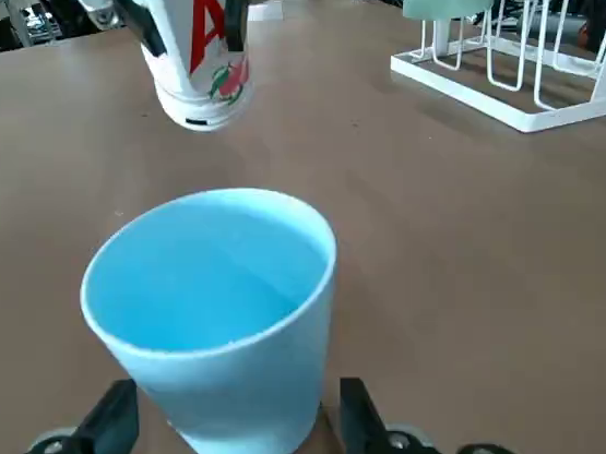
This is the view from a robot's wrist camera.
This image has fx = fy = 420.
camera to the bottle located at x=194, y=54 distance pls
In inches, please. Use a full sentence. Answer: The depth of the bottle located at x=194, y=54 is 7.3 inches.
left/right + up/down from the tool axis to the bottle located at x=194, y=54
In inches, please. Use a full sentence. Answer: The sideways and vertical offset from the gripper's axis to the bottle located at x=194, y=54 is 0.9 inches left and 5.2 inches up.
